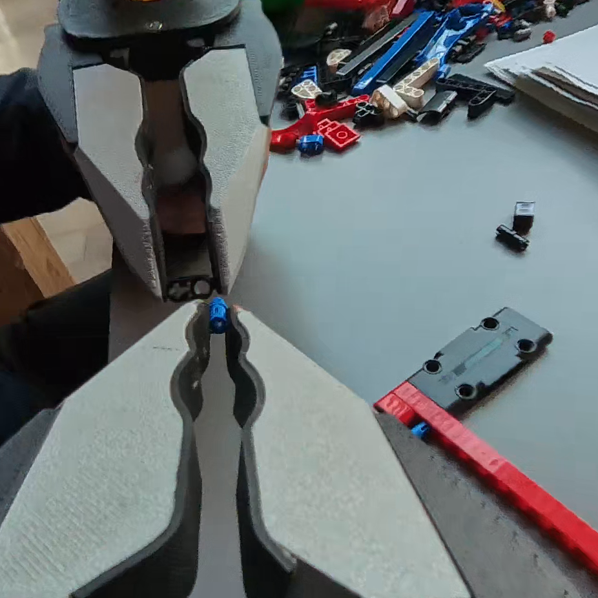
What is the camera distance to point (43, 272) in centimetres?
104.4

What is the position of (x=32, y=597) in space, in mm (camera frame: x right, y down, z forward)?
(-33, 37, 56)

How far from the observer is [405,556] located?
69mm

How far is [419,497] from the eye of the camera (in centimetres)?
7.9

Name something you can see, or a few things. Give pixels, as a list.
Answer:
- blue pin (216,315)

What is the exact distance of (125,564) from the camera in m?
0.061

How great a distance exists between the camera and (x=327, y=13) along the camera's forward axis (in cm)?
47.5

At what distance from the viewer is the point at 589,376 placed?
0.216 meters

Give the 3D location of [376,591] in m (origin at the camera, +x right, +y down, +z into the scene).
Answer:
(0.009, 0.037, 0.064)

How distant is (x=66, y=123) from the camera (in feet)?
0.606

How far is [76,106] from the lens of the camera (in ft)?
0.622
